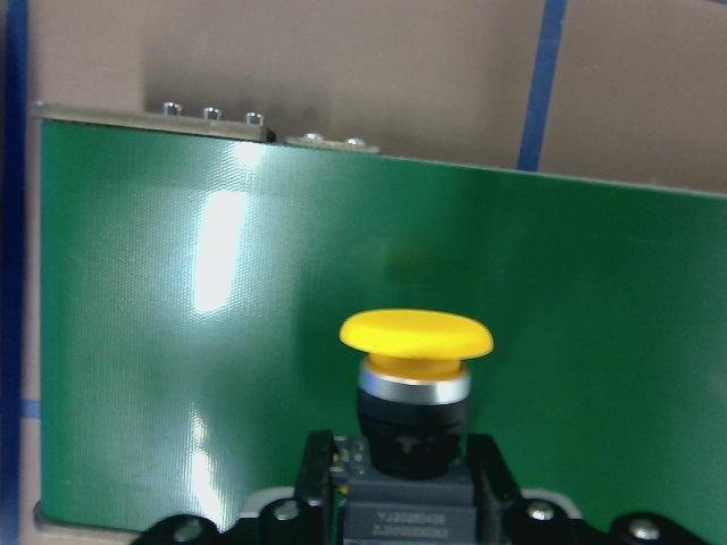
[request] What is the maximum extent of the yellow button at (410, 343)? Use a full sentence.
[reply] The real-world length of the yellow button at (410, 343) comes to approximately 42 millimetres.
